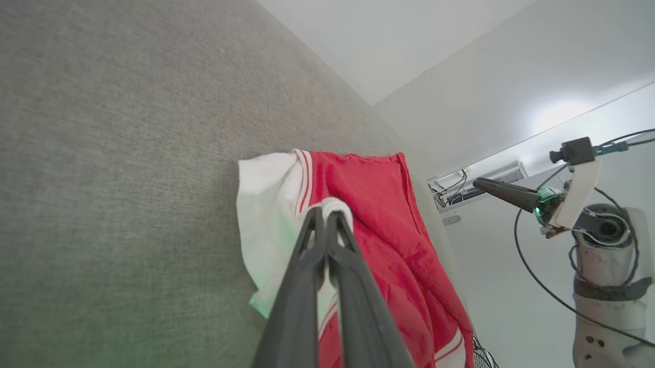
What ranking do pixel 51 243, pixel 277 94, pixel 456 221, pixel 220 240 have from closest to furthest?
pixel 51 243, pixel 220 240, pixel 277 94, pixel 456 221

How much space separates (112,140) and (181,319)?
0.293 feet

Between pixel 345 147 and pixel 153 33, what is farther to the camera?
pixel 345 147

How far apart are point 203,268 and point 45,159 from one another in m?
0.080

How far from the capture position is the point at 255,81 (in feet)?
0.688

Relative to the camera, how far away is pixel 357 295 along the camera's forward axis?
0.214 ft

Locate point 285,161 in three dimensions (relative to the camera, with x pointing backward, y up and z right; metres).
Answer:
(-0.179, 0.011, -0.028)

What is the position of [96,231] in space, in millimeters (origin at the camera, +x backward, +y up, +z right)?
(-102, -22, -94)

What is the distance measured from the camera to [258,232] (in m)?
0.144

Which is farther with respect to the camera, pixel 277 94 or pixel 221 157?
pixel 277 94

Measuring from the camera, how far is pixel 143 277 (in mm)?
109

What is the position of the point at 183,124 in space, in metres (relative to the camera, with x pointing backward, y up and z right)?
(-0.146, 0.030, -0.082)

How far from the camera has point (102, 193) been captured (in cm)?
10.7

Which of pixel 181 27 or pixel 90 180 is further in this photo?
pixel 181 27

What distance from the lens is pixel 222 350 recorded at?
0.126 metres

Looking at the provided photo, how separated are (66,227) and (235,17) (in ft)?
0.716

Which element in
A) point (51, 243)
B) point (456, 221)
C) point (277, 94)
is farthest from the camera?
point (456, 221)

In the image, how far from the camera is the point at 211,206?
0.465 feet

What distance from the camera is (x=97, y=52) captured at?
0.124 metres

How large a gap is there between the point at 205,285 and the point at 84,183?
0.071 m

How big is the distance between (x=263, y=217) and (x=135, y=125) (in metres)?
0.080

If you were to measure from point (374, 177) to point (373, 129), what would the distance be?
0.115 m

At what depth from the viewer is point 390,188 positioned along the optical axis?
0.317 m
